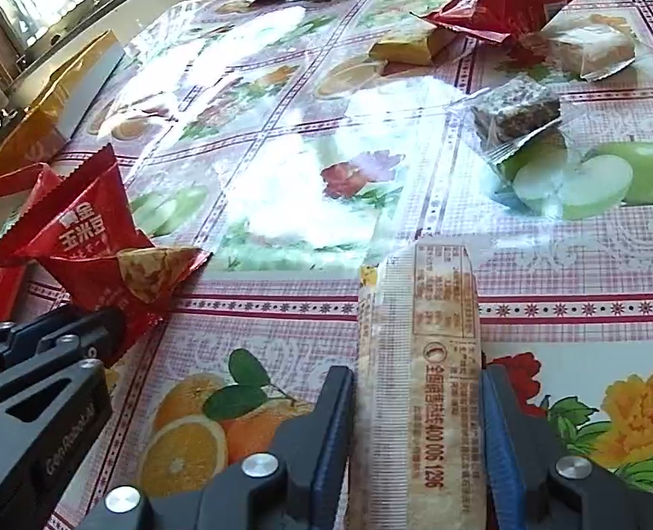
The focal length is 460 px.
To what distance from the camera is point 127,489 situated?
7.1 cm

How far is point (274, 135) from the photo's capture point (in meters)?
0.271

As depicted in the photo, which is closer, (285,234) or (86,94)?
(285,234)

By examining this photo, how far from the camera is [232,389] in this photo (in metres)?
0.168

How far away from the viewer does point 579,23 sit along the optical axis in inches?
8.95

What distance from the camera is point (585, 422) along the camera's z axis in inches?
4.13

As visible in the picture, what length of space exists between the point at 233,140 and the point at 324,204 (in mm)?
114

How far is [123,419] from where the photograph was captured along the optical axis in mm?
183

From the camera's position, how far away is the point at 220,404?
165mm

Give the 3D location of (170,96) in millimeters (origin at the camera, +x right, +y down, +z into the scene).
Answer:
(-144, -147, 380)

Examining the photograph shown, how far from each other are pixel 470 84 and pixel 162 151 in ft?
0.758

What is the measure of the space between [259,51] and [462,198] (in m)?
0.306

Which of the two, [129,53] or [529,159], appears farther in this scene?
[129,53]

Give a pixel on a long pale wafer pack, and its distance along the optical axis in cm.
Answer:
[418, 394], 10.5 cm

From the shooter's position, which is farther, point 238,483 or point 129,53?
point 129,53

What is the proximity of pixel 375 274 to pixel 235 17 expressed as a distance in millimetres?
468

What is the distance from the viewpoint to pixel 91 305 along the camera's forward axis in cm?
18.1

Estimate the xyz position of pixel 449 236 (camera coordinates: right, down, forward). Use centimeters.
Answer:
(4.5, -1.1, 16.6)
